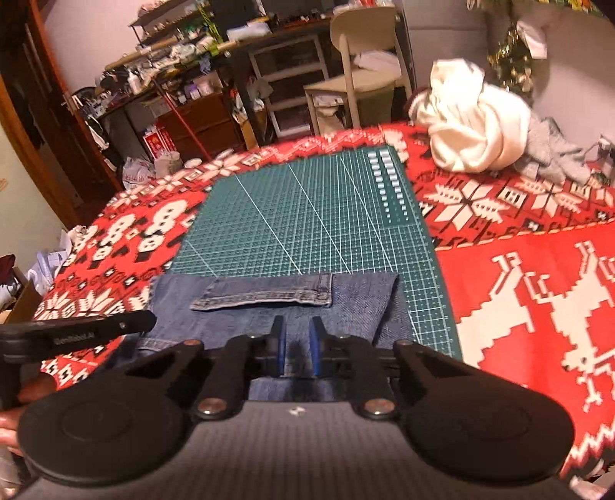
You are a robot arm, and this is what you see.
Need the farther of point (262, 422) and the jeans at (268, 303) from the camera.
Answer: The jeans at (268, 303)
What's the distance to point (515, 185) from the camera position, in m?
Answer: 0.267 m
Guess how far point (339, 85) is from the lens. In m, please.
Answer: 1.004 m
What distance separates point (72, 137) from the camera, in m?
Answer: 1.739 m
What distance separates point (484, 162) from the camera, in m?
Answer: 0.266 m
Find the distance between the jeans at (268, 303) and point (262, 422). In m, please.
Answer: 0.158 m
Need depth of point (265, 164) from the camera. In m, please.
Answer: 0.474 m
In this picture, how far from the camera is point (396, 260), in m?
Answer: 0.248 m
